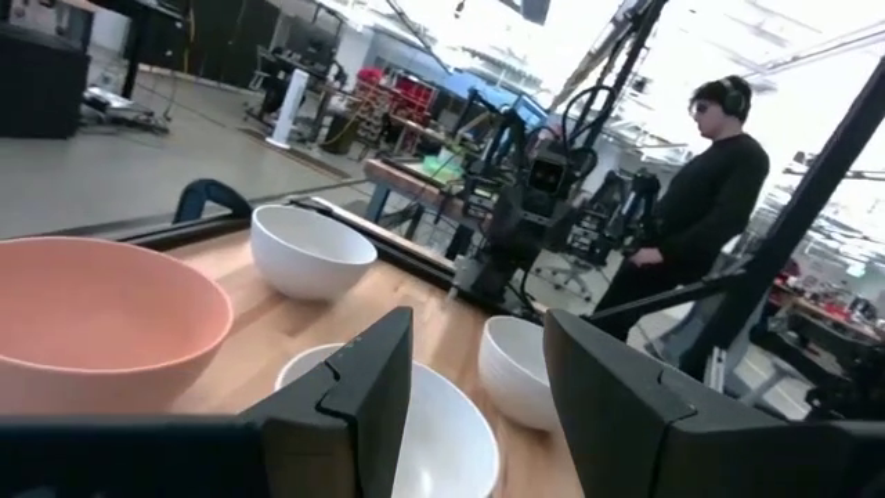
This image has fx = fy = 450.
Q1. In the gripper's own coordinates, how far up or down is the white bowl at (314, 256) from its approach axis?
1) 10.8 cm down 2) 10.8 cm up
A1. 1

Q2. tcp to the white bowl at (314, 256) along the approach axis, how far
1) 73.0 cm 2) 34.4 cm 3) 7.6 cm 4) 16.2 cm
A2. 2

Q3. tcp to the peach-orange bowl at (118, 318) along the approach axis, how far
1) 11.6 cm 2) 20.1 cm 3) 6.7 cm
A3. 2

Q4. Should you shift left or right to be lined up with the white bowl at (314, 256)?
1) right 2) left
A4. 2

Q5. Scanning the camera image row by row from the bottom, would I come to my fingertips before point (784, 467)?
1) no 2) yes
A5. 1

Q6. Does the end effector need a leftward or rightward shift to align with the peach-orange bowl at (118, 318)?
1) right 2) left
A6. 2

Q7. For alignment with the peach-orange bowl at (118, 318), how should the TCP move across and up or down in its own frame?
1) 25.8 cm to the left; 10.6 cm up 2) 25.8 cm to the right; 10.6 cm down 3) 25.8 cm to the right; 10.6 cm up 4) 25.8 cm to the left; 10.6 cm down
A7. 4

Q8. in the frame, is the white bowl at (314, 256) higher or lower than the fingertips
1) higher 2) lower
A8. 1

